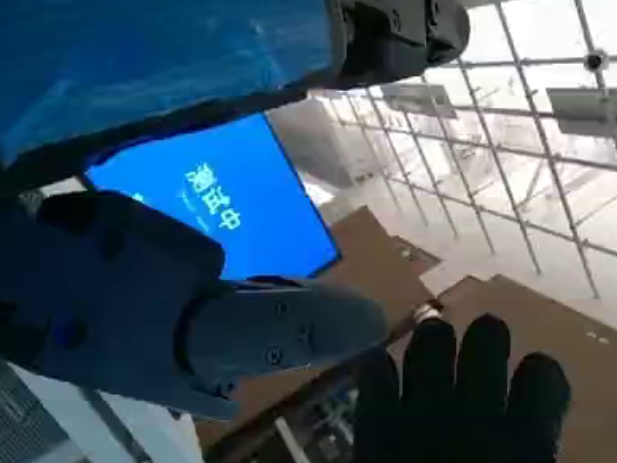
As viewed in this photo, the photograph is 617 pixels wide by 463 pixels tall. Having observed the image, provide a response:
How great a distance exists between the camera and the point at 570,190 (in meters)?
3.998

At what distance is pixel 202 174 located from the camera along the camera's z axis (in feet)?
4.086

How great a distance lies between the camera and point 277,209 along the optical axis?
1296 millimetres

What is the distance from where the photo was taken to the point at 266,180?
1.283 meters

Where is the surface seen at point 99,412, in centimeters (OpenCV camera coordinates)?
(-41.1, 35.8, 124.2)

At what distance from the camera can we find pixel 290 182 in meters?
1.299

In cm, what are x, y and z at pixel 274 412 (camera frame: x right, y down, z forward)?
(-21.0, 112.9, 386.5)

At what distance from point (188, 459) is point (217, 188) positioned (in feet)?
1.799

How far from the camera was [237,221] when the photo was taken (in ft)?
4.180

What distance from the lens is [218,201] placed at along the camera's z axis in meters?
1.258

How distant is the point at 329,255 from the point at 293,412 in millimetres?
2792

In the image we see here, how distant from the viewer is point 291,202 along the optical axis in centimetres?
130.4

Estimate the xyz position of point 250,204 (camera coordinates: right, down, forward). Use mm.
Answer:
(-116, -54, 1279)

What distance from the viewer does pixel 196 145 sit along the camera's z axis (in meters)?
1.237
